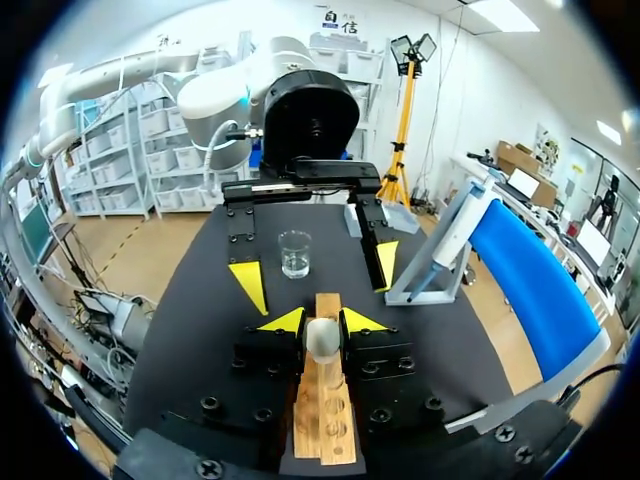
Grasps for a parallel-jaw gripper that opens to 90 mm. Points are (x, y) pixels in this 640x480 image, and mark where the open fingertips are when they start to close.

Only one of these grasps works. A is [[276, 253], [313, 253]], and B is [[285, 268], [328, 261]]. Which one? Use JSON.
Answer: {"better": "A", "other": "slips"}

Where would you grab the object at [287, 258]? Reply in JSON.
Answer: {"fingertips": [[274, 252], [315, 251]]}

